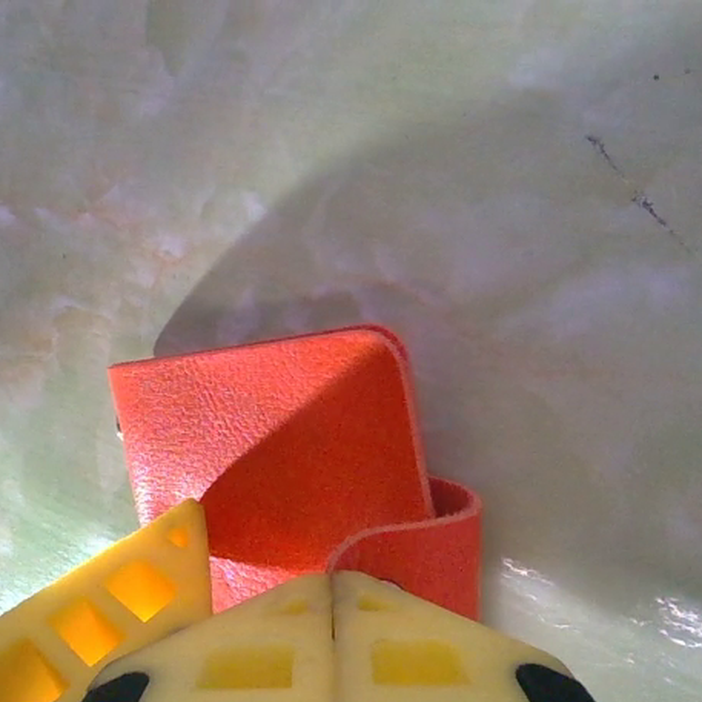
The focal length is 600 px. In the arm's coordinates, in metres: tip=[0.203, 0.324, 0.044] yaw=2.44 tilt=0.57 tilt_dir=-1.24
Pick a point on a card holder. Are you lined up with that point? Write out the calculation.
Card holder: at (286, 446)
Where the gripper would land: (406, 529)
Error right in the picture ≈ -0.019 m
Error up in the picture ≈ 0.019 m
Picture right, in the arm's axes = (cos(yaw), sin(yaw)) = (cos(2.44), sin(2.44)) = (-0.764, 0.645)
Picture up, in the arm's axes = (-sin(yaw), cos(yaw)) = (-0.645, -0.764)
Move = error right · picture right + error up · picture up = -0.019 · (-0.764, 0.645) + 0.019 · (-0.645, -0.764) = (0.002, -0.027) m
Goal = tip + move = (0.203, 0.324) + (0.002, -0.027) = (0.205, 0.297) m
Length of the move = √(0.002² + (-0.027)²) = 0.027 m
Lined up (within 0.02 m)? 0.027 ≥ 0.02, so no
